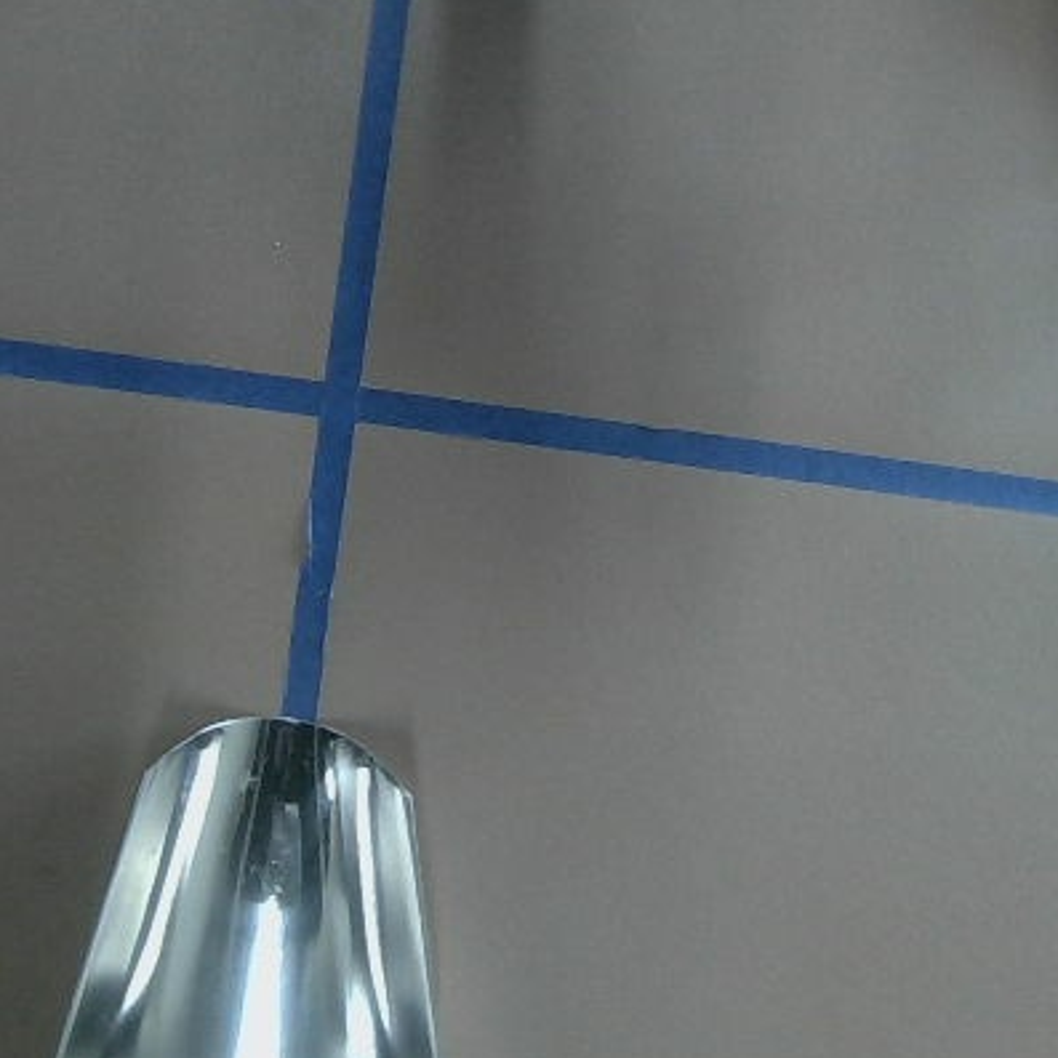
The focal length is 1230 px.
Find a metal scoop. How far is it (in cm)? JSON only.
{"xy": [249, 1035], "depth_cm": 31.5}
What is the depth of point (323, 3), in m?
0.35
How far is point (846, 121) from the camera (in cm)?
35.8
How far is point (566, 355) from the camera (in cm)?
35.1
